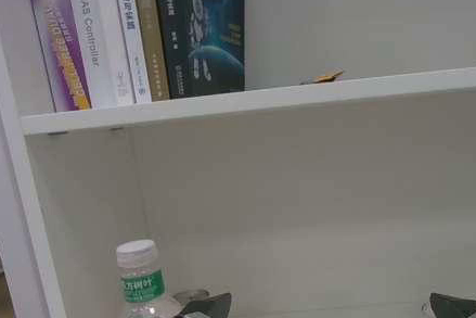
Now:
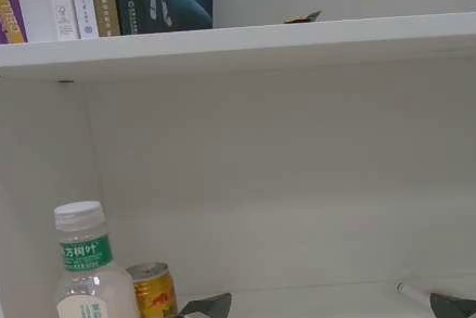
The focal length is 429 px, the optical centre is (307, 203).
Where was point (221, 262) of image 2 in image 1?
[256, 286]
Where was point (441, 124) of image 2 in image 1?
[458, 154]
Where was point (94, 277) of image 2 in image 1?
[150, 307]
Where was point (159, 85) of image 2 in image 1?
[197, 127]
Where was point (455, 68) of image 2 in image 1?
[470, 102]
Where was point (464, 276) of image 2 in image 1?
out of view
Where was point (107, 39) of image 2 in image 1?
[159, 103]
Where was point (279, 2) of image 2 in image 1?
[304, 49]
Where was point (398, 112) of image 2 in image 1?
[417, 144]
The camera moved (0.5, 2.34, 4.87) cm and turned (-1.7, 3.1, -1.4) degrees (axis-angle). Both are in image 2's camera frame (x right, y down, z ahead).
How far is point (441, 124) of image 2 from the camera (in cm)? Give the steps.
Match in image 1: (458, 154)
Lens distortion: small
With the camera's turn undone = (458, 154) rotated by (1.7, -3.1, 1.4) degrees = (434, 145)
Shift in y = 145 − 124 = 21 px
Pixels from centre = 145 − 203 = -58 px
Depth = (focal length × move down − pixels from centre × move ahead) / shift = (429 × 2.34 − (-58) × 4.87) / 21 = (1003.86 − (-282.46)) / 21 = 1286.32 / 21 = 61.3 cm
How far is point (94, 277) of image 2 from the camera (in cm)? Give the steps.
Match in image 1: (150, 307)
Lens distortion: small
With the camera's turn undone = (150, 307) rotated by (1.7, -3.1, 1.4) degrees = (122, 292)
Shift in x = 122 − 94 = 28 px
Pixels from centre = 122 − 307 = -185 px
Depth = (focal length × move right − pixels from centre × move ahead) / shift = (429 × 0.5 − (-185) × 4.87) / 28 = (214.5 − (-900.95)) / 28 = 1115.45 / 28 = 39.8 cm
